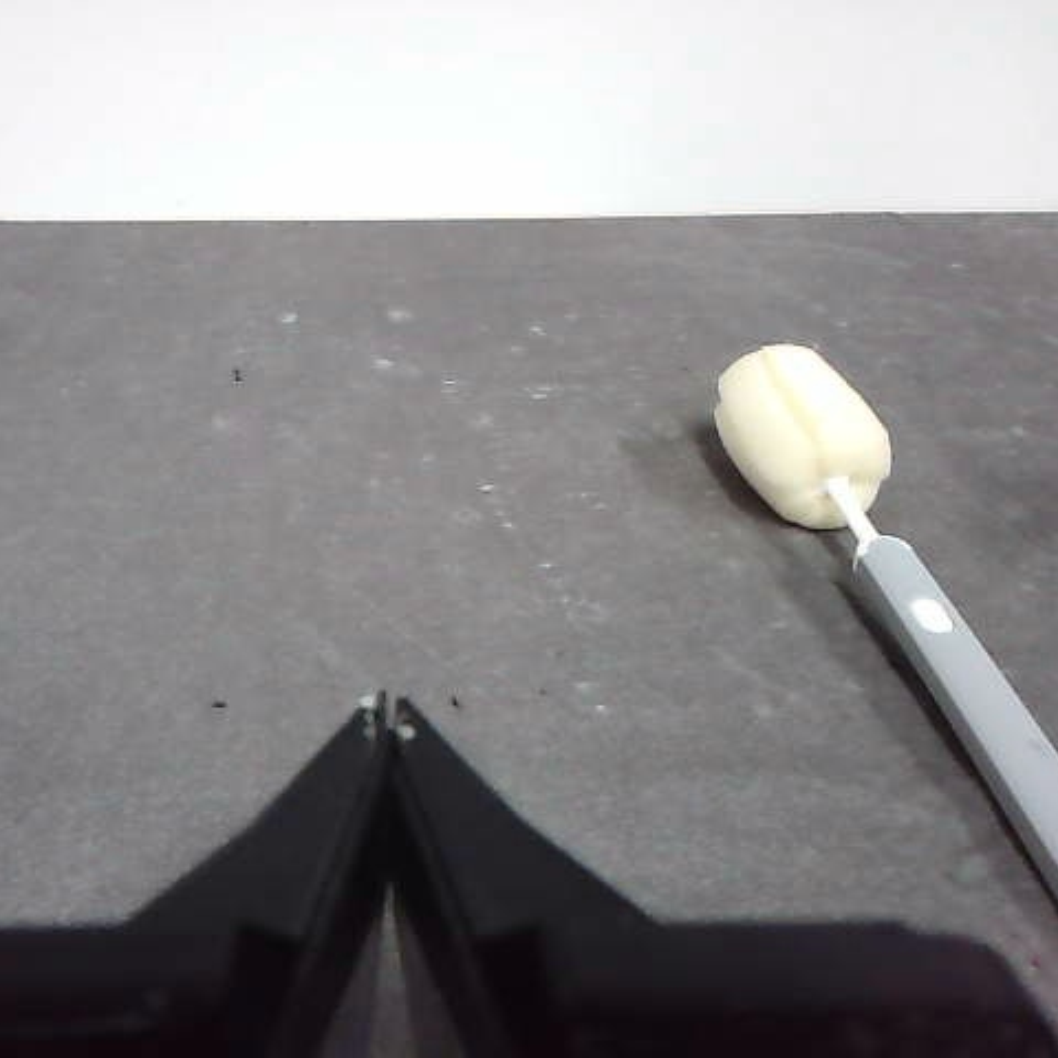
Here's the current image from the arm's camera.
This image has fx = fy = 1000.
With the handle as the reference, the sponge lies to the left in the picture.
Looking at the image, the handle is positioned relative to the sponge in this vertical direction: down.
